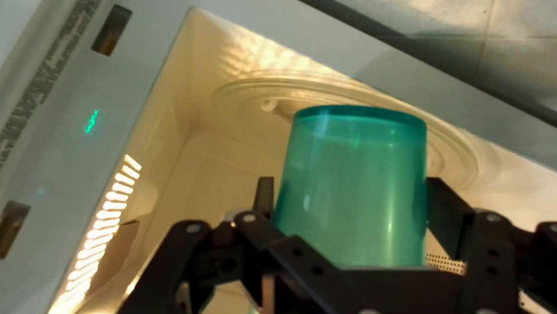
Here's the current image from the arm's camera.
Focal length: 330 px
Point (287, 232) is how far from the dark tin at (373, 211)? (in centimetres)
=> Not in frame
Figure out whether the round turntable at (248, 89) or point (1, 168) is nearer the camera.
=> Point (1, 168)
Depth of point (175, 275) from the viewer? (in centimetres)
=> 9.0 cm
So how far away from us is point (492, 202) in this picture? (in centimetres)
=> 31.5 cm
